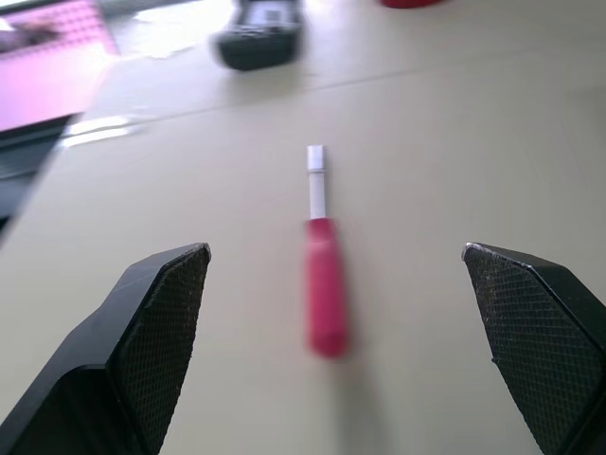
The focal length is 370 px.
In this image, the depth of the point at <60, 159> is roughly 38.3 centimeters.
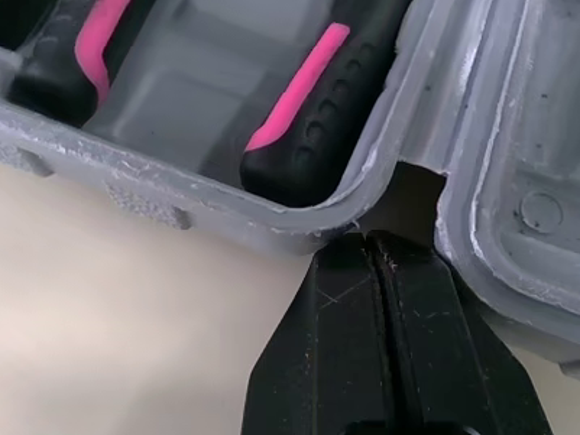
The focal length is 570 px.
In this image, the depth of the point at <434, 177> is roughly 8.5 centimeters.
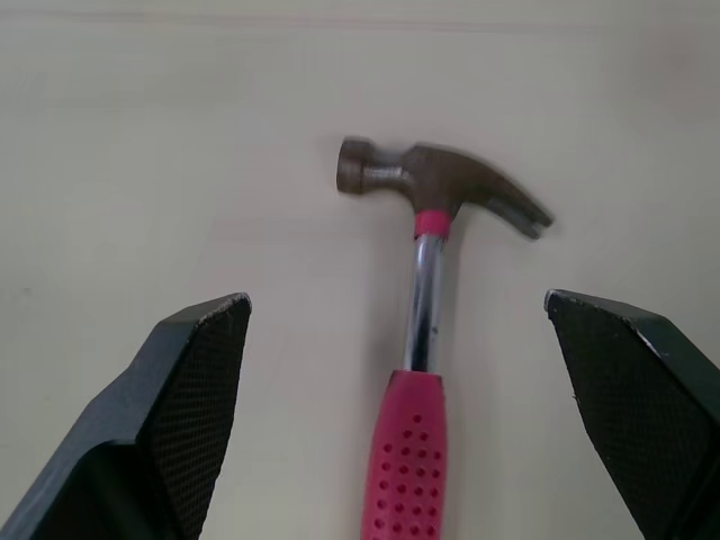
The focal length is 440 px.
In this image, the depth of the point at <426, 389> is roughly 14.5 centimeters.
